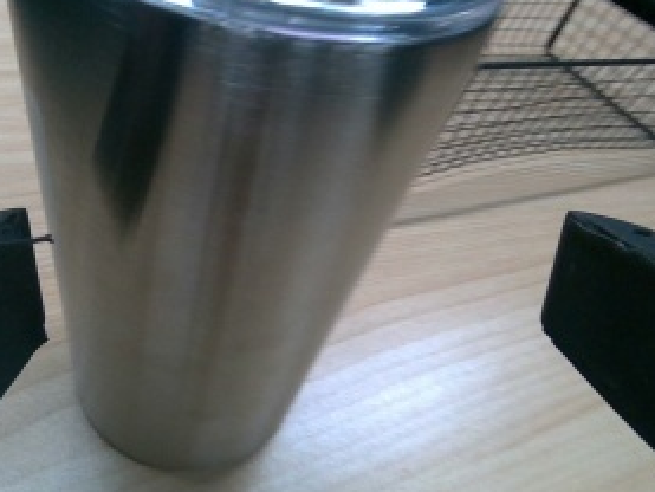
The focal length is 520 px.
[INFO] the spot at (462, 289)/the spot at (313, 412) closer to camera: the spot at (313, 412)
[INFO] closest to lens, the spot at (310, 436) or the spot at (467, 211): the spot at (310, 436)
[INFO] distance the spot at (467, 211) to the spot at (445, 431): 14.5 centimetres
